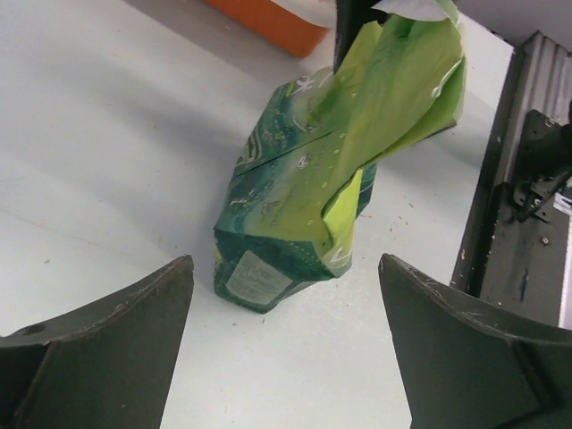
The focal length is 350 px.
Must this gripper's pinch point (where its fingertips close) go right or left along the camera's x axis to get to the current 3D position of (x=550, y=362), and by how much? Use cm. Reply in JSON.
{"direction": "right", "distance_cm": 4.3}

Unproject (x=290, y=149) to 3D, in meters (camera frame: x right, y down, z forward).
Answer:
(0.001, -0.049, 0.256)

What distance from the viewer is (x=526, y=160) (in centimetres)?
53.6

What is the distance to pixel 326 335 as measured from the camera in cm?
38.6

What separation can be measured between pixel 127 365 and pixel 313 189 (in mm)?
138

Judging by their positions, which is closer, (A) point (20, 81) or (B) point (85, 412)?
(B) point (85, 412)

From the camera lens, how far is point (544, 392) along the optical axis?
0.06 metres

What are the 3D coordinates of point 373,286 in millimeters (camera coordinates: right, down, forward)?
(101, 83, 419)

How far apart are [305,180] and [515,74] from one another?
0.62 meters

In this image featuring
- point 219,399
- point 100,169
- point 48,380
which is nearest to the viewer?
point 48,380

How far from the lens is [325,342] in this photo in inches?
15.08

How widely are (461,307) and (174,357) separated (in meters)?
0.10

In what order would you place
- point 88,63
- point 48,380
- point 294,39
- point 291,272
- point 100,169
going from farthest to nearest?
point 294,39 → point 88,63 → point 100,169 → point 291,272 → point 48,380

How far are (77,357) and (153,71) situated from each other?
1.453ft

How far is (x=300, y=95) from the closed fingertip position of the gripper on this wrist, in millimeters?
160

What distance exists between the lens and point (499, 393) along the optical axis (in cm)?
6.7

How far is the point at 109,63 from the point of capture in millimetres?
424

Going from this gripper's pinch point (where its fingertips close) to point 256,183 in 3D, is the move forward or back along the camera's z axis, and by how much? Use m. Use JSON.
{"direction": "forward", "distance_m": 0.126}

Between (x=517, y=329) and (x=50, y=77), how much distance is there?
0.49 m

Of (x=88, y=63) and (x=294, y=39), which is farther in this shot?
(x=294, y=39)

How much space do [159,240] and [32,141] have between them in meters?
0.17

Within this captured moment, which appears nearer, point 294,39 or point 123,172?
point 123,172

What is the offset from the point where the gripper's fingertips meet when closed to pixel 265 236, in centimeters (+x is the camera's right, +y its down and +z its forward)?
(-1.3, -0.6, 7.4)

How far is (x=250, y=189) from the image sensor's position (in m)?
0.28

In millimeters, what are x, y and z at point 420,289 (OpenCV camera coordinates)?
(40, 22, 107)

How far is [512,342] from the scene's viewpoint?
0.07m

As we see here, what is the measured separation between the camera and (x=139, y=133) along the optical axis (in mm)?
407
